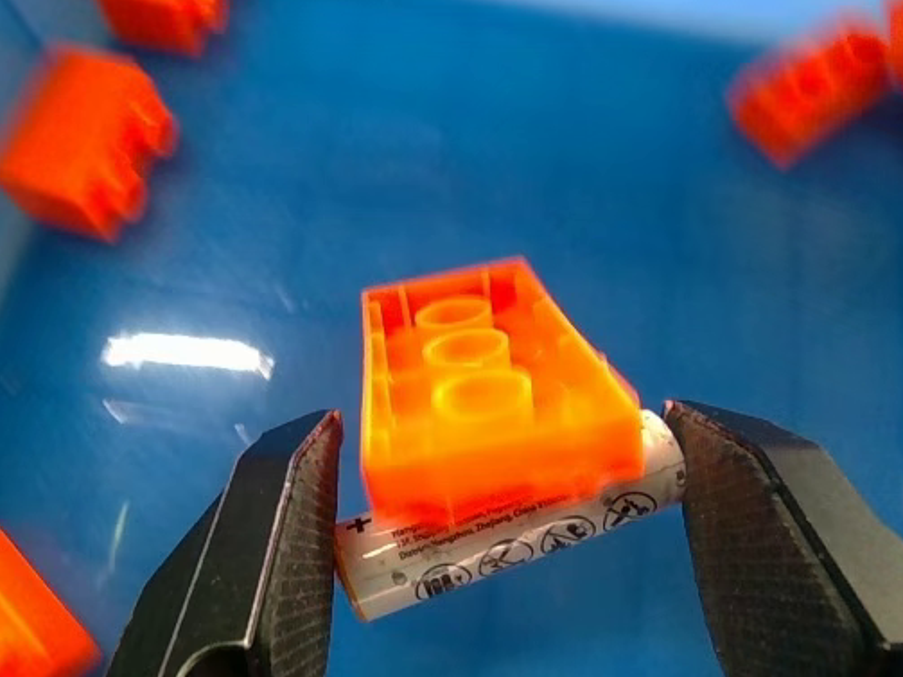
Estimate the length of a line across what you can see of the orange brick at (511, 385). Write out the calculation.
Real size ≈ 3.2 cm
Opposite edges: (363, 417), (607, 365)
Apparent size = √((607 - 363)² + (417 - 365)²) = 249 px
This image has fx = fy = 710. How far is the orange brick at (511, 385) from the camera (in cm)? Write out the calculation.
Depth = focal length × real size / apparent size = 710 × 3.2 / 249 = 9.1 cm
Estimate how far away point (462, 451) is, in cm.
8.4
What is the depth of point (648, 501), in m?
0.100
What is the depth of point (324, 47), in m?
0.183
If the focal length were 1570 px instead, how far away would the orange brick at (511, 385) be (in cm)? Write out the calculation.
Depth = focal length × real size / apparent size = 1570 × 3.2 / 249 = 20.2 cm
